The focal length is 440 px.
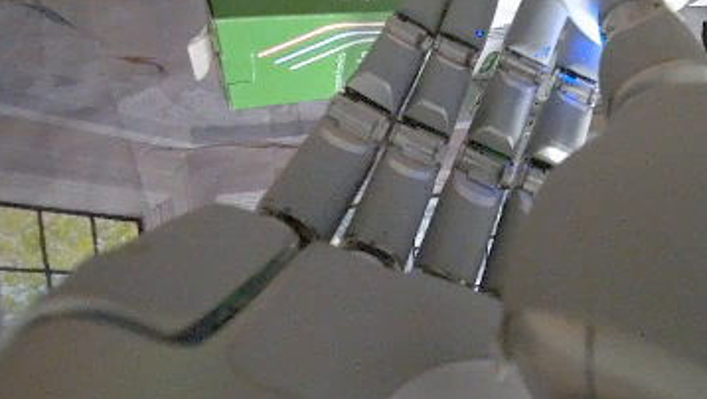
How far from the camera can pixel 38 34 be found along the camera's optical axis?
65.0 cm

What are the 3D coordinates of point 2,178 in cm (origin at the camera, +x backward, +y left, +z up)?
(-65.4, 40.5, 2.7)

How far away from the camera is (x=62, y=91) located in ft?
2.13

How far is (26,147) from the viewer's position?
651 millimetres

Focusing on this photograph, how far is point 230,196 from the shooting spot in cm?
64.7

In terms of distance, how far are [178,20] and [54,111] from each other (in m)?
0.18

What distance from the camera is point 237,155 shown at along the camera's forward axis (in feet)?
2.13

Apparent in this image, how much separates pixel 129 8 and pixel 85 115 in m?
0.14

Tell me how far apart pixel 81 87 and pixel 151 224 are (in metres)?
0.18

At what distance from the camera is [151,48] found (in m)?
0.65

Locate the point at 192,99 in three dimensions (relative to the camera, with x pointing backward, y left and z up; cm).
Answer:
(-64.8, 20.1, 12.4)

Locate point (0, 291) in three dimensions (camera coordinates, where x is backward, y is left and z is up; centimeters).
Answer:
(-66.5, 40.8, -10.0)

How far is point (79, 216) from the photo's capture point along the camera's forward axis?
654mm

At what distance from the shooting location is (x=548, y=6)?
0.11 meters

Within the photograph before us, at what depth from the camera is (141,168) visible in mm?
650

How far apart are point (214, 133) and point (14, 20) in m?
0.25
